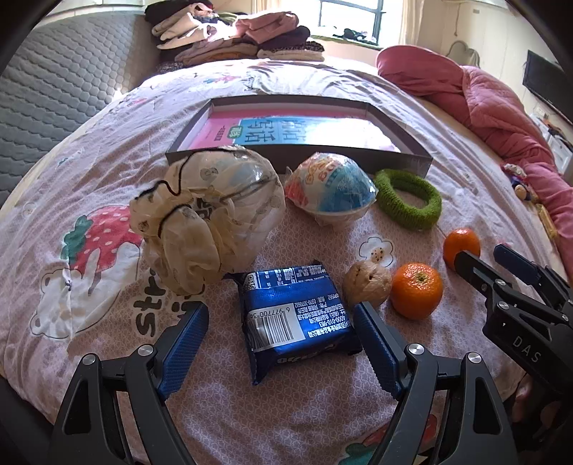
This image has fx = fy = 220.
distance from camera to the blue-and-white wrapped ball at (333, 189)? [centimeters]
13.3 cm
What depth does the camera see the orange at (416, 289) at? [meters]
0.120 m
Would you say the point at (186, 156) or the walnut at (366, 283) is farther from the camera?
The point at (186, 156)
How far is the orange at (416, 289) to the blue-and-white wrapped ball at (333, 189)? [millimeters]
84 mm
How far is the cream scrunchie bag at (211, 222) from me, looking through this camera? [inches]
4.7 in
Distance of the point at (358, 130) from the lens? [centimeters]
30.1 cm
